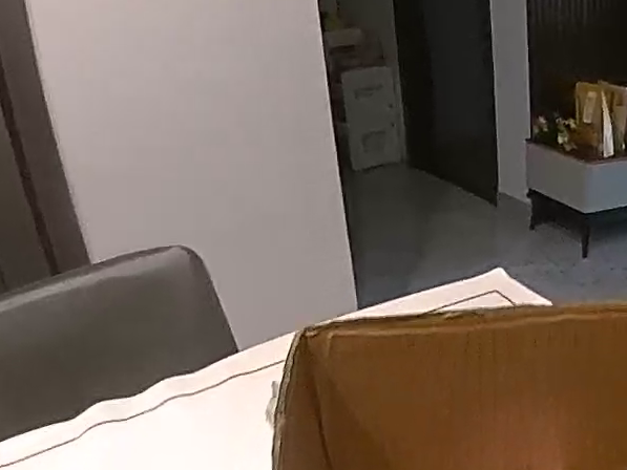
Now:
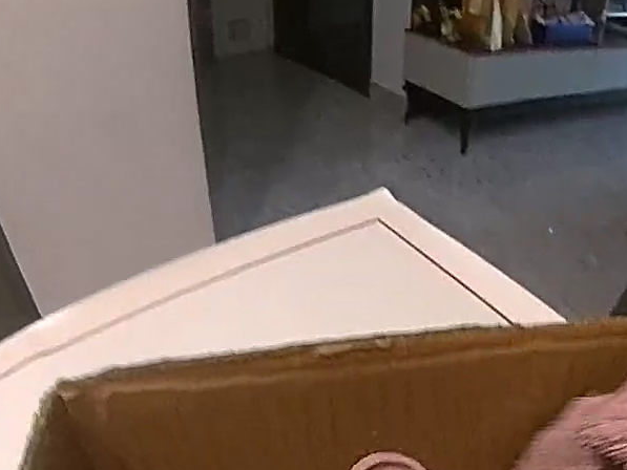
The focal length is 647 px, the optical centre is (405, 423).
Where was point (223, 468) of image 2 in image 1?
[391, 392]
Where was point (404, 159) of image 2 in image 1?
[530, 264]
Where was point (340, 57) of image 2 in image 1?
[468, 167]
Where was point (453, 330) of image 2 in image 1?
[520, 310]
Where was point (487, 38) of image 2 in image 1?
[600, 145]
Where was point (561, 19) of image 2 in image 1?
out of view
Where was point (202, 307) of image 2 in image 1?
hidden
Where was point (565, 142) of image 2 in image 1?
out of view
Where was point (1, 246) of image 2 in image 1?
[210, 296]
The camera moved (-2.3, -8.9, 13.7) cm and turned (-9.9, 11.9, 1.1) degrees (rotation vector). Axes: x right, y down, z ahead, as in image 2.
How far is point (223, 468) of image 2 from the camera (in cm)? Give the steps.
Match in image 1: (391, 392)
Lens distortion: small
Without the rotation = (391, 392) rotated by (9.9, -11.9, -1.1) degrees = (250, 277)
Shift in y = 277 - 468 = -191 px
Pixels from centre = 277 - 423 = -146 px
Depth = (focal length · move down - pixels from centre · move ahead) / shift = (647 · (-8.9) - (-146) · 13.7) / (-191) = (-5758.3 - (-2000.2)) / (-191) = -3758.1 / (-191) = 19.7 cm
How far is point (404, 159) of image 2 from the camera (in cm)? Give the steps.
Match in image 1: (530, 264)
Lens distortion: too large to triangulate
Estimated depth ≈ 208.9 cm
